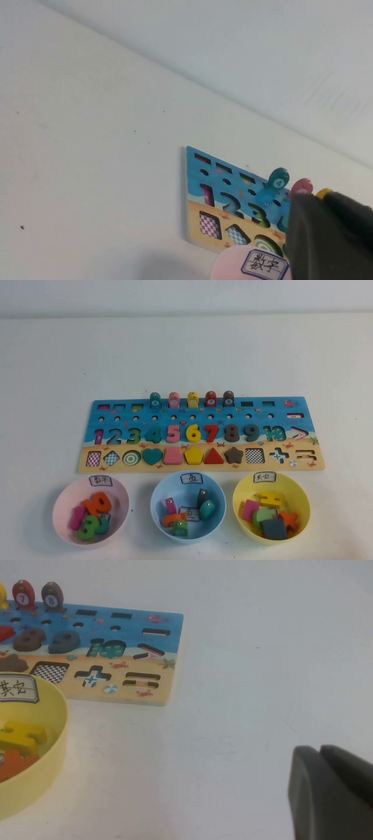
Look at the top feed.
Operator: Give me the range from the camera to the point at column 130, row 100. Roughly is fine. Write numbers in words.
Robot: Fifty-four centimetres
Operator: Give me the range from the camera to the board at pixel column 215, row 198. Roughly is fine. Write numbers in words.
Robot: Forty-one centimetres
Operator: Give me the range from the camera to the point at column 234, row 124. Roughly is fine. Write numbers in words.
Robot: Sixty-seven centimetres
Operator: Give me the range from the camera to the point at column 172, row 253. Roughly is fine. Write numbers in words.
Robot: Thirty-one centimetres
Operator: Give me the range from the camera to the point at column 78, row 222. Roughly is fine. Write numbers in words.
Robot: Twenty-nine centimetres
